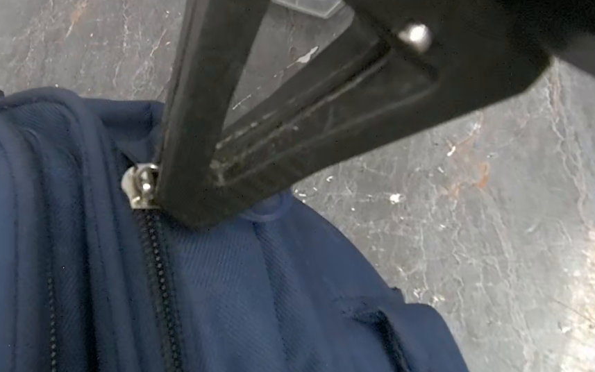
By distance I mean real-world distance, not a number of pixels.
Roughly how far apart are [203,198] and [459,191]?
0.624ft

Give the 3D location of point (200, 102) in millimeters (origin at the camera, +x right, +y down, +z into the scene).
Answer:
(-20, -16, 90)

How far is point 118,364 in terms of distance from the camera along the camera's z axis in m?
0.106

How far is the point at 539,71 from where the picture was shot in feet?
0.299

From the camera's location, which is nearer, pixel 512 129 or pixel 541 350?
pixel 541 350

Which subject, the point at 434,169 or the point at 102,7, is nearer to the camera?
the point at 434,169

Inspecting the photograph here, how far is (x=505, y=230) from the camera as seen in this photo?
0.843 ft

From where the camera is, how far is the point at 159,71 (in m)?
0.311

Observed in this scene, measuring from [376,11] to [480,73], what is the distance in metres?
0.023

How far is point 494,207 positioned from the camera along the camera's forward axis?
0.856ft

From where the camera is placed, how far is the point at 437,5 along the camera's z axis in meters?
0.079

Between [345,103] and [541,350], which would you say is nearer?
[345,103]

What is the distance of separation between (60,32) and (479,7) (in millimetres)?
345

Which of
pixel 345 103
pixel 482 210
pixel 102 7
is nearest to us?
pixel 345 103

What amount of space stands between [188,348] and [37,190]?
0.187 ft

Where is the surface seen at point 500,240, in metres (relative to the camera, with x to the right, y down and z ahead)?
(0.096, 0.024, 0.255)

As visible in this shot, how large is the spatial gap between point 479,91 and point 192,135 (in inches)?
2.18

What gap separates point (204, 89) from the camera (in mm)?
88

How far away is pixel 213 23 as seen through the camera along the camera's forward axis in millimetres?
78

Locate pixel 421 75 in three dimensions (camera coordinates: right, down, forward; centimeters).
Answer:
(2.2, -2.0, 9.3)

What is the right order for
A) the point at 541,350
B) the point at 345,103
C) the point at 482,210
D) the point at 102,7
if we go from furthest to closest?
the point at 102,7 > the point at 482,210 > the point at 541,350 > the point at 345,103

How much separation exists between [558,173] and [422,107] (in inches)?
7.93

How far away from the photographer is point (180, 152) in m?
0.097
